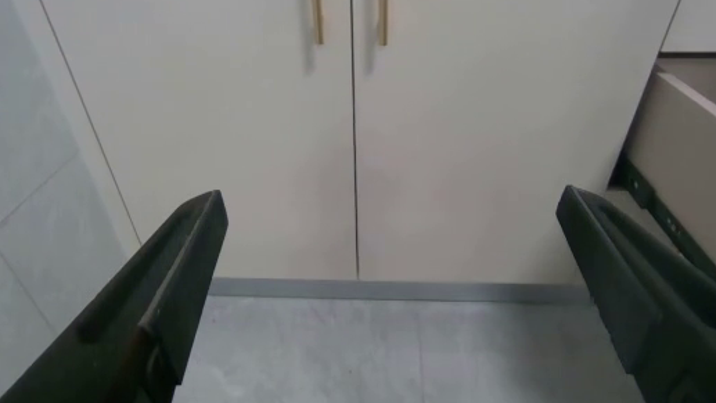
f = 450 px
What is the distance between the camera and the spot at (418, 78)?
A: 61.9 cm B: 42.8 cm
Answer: A: 61.9 cm
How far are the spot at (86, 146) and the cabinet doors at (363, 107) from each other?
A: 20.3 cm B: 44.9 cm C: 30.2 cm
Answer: B: 44.9 cm
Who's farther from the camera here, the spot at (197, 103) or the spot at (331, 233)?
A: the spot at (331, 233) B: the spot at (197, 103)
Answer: A: the spot at (331, 233)
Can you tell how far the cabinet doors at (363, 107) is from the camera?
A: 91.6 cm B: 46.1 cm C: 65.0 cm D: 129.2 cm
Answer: C: 65.0 cm
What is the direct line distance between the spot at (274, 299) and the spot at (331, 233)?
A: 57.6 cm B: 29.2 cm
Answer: B: 29.2 cm
